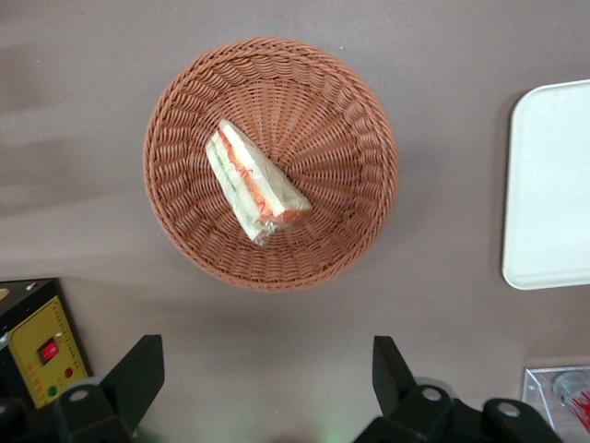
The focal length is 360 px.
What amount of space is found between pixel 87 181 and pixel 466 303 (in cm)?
55.6

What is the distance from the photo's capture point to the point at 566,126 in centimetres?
42.5

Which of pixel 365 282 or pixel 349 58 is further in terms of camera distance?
pixel 365 282

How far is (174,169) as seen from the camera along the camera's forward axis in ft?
1.440

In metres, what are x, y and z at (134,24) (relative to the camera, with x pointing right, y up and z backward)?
(-0.190, 0.234, -0.412)

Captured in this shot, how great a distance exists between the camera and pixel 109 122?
0.451 metres

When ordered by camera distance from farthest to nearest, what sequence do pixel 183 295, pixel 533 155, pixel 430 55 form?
1. pixel 183 295
2. pixel 533 155
3. pixel 430 55

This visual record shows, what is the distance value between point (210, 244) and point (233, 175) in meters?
0.125

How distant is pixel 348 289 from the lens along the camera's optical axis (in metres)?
0.516

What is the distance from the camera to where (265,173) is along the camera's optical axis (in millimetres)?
370

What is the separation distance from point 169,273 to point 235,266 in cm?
12.2

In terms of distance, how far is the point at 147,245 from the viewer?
50.9 cm

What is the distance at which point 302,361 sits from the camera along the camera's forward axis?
0.565m

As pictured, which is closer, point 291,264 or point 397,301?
point 291,264

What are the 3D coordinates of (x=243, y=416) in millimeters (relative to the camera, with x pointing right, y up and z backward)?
(-92, -327, -612)

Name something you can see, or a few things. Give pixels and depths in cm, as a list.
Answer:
- sandwich [254, 182]: 36.5 cm
- basket [355, 121]: 41.3 cm

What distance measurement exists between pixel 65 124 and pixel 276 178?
0.294m

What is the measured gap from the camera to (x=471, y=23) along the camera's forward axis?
395 mm
